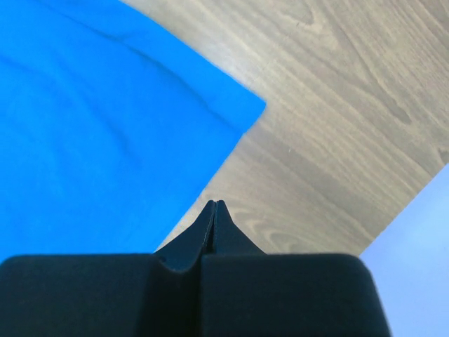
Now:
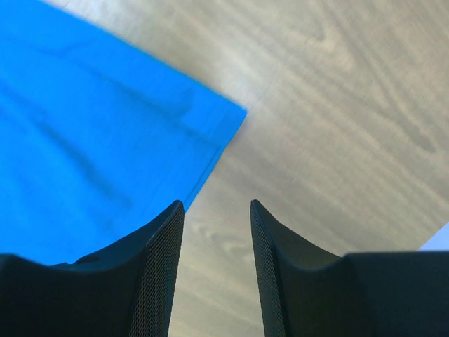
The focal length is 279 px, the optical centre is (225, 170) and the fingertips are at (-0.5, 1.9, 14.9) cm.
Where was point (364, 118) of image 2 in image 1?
[349, 93]
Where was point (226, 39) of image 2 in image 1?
[229, 23]
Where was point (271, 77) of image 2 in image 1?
[268, 56]
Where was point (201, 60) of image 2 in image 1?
[208, 40]
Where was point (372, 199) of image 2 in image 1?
[358, 166]
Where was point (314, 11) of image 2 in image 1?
out of view
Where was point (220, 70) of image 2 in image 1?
[225, 49]
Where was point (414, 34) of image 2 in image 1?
[389, 17]
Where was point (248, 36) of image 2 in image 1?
[248, 20]
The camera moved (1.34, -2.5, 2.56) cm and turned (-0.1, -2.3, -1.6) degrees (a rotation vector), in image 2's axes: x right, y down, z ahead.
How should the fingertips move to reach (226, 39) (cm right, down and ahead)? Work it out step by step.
Same point in image 1: (229, 23)
Lens distortion: small
Without the rotation = (229, 23) rotated by (0.1, 2.3, 1.6) degrees = (244, 22)
Shift in x = 244 - 226 = 18 px
Pixels from centre = 244 - 225 = 19 px
Depth = (focal length * move right - pixels from centre * move ahead) / shift = (279 * 1.34 - 19 * 2.56) / 18 = (373.86 - 48.64) / 18 = 325.22 / 18 = 18.1 cm
Right of the camera = (x - centre x) * depth / focal length = (226 - 225) * 18.1 / 279 = 0.1 cm
Down from the camera = (y - centre y) * depth / focal length = (39 - 170) * 18.1 / 279 = -8.5 cm
From the fingertips = (right, down, depth) - fingertips = (0.1, -8.5, 18.1) - (-0.5, 1.9, 14.9) = (0.6, -10.4, 3.2) cm
Between the fingers? no
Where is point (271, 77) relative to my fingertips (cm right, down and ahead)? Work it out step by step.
Same point in image 1: (268, 56)
Lens distortion: small
Without the rotation = (268, 56) rotated by (0.1, 2.3, 1.6) degrees = (283, 56)
Shift in y = 56 - 77 = -21 px
Pixels from centre = 56 - 170 = -114 px
Depth = (focal length * move down - pixels from centre * move ahead) / shift = (279 * (-2.5) - (-114) * 2.56) / (-21) = (-697.5 - (-291.84)) / (-21) = -405.66 / (-21) = 19.3 cm
Right of the camera = (x - centre x) * depth / focal length = (271 - 225) * 19.3 / 279 = 3.2 cm
Down from the camera = (y - centre y) * depth / focal length = (77 - 170) * 19.3 / 279 = -6.4 cm
From the fingertips = (right, down, depth) - fingertips = (3.2, -6.4, 19.3) - (-0.5, 1.9, 14.9) = (3.7, -8.3, 4.4) cm
Between the fingers? no
